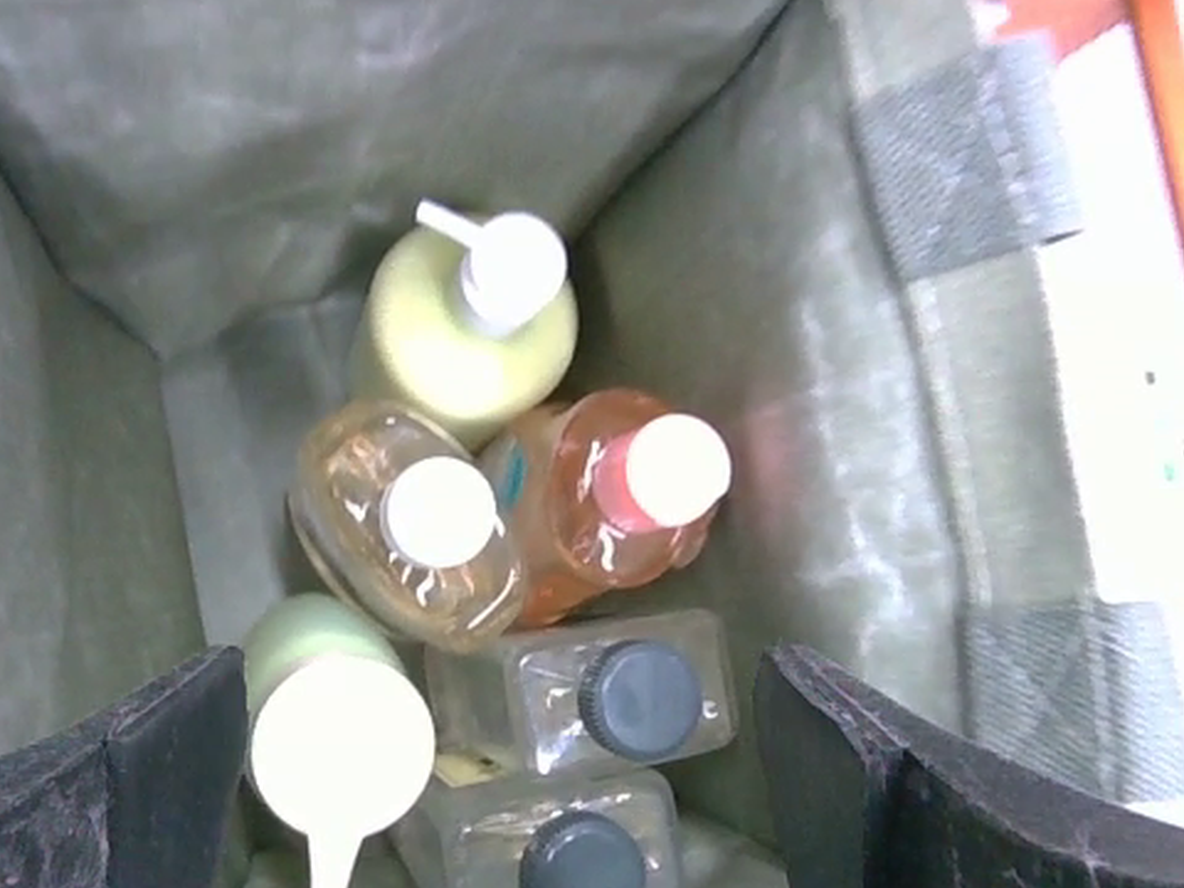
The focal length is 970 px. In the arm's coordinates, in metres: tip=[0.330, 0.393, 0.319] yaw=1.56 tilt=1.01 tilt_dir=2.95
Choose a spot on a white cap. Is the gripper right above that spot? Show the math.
White cap: at (440, 511)
Spot straight below the gripper: (387, 653)
Gap right in the picture ≈ 0.014 m
Gap up in the picture ≈ 0.039 m
Picture right, in the arm's axes = (cos(yaw), sin(yaw)) = (cos(1.56), sin(1.56)) = (0.011, 1.000)
Picture up, in the arm's axes = (-sin(yaw), cos(yaw)) = (-1.000, 0.011)
Move = gap right × picture right + gap up × picture up = 0.014 × (0.011, 1.000) + 0.039 × (-1.000, 0.011) = (-0.039, 0.014) m
Goal = tip + move = (0.330, 0.393) + (-0.039, 0.014) = (0.291, 0.407) m
Length of the move = √((-0.039)² + 0.014²) = 0.041 m
Lined up (within 0.02 m)? 0.041 ≥ 0.02, so no
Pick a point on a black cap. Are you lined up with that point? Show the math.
Black cap: at (583, 869)
Spot straight below the gripper: (387, 653)
Gap right in the picture ≈ 0.056 m
Gap up in the picture ≈ -0.062 m
Picture right, in the arm's axes = (cos(yaw), sin(yaw)) = (cos(1.56), sin(1.56)) = (0.011, 1.000)
Picture up, in the arm's axes = (-sin(yaw), cos(yaw)) = (-1.000, 0.011)
Move = gap right × picture right + gap up × picture up = 0.056 × (0.011, 1.000) + (-0.062) × (-1.000, 0.011) = (0.063, 0.055) m
Goal = tip + move = (0.330, 0.393) + (0.063, 0.055) = (0.393, 0.448) m
Length of the move = √(0.063² + 0.055²) = 0.084 m
Lined up (within 0.02 m)? 0.084 ≥ 0.02, so no
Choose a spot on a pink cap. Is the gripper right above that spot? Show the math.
Pink cap: at (659, 474)
Spot straight below the gripper: (387, 653)
Gap right in the picture ≈ 0.070 m
Gap up in the picture ≈ 0.049 m
Picture right, in the arm's axes = (cos(yaw), sin(yaw)) = (cos(1.56), sin(1.56)) = (0.011, 1.000)
Picture up, in the arm's axes = (-sin(yaw), cos(yaw)) = (-1.000, 0.011)
Move = gap right × picture right + gap up × picture up = 0.070 × (0.011, 1.000) + 0.049 × (-1.000, 0.011) = (-0.048, 0.071) m
Goal = tip + move = (0.330, 0.393) + (-0.048, 0.071) = (0.282, 0.464) m
Length of the move = √((-0.048)² + 0.071²) = 0.086 m
Lined up (within 0.02 m)? 0.086 ≥ 0.02, so no
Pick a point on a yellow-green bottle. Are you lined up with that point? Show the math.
Yellow-green bottle: at (469, 321)
Spot straight below the gripper: (387, 653)
Gap right in the picture ≈ 0.031 m
Gap up in the picture ≈ 0.108 m
Picture right, in the arm's axes = (cos(yaw), sin(yaw)) = (cos(1.56), sin(1.56)) = (0.011, 1.000)
Picture up, in the arm's axes = (-sin(yaw), cos(yaw)) = (-1.000, 0.011)
Move = gap right × picture right + gap up × picture up = 0.031 × (0.011, 1.000) + 0.108 × (-1.000, 0.011) = (-0.108, 0.032) m
Goal = tip + move = (0.330, 0.393) + (-0.108, 0.032) = (0.222, 0.425) m
Length of the move = √((-0.108)² + 0.032²) = 0.113 m
Lined up (within 0.02 m)? 0.113 ≥ 0.02, so no
